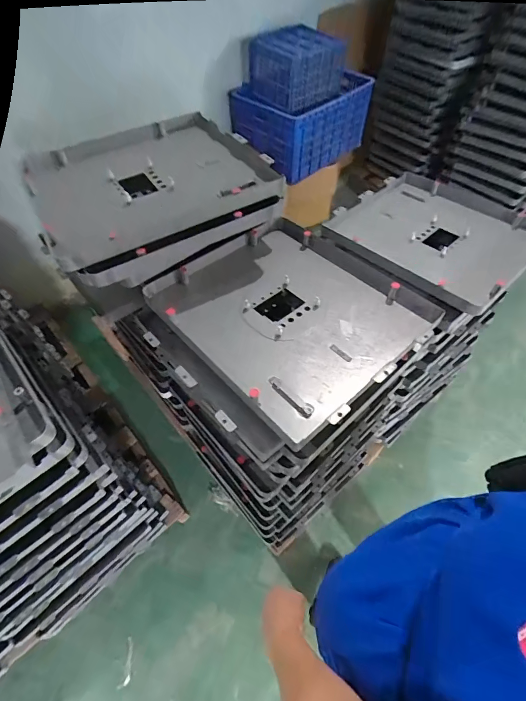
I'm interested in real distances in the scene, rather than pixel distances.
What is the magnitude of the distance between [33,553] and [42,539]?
0.045 m

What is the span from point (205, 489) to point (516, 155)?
1.860 meters

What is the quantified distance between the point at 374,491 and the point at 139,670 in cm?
85.4

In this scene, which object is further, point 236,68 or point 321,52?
point 236,68

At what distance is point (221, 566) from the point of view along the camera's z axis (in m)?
1.140

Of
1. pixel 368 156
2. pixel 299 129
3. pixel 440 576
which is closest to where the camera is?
pixel 440 576

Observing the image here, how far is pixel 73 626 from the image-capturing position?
3.441ft

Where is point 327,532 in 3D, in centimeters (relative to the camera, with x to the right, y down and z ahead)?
(21.0, 59.1, 119.0)

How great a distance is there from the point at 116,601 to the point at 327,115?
199.0 cm

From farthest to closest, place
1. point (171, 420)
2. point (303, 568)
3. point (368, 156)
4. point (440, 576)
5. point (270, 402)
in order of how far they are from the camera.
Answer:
point (368, 156) → point (171, 420) → point (303, 568) → point (270, 402) → point (440, 576)

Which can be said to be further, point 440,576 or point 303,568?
point 303,568

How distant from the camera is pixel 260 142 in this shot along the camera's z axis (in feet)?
5.585

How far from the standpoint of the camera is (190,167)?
855mm

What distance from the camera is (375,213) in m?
0.994

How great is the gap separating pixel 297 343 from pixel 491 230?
615 millimetres

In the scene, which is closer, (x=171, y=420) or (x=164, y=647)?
(x=164, y=647)

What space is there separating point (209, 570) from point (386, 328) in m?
0.942

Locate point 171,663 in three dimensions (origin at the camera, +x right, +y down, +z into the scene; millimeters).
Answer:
(-249, 854, 1000)

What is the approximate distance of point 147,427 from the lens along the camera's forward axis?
1387mm

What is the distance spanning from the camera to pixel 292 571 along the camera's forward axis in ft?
3.743

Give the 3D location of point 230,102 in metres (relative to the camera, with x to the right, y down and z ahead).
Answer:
(-0.148, -1.121, 1.658)

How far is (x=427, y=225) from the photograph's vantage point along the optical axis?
1003 millimetres

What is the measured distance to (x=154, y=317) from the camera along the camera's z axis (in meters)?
0.696
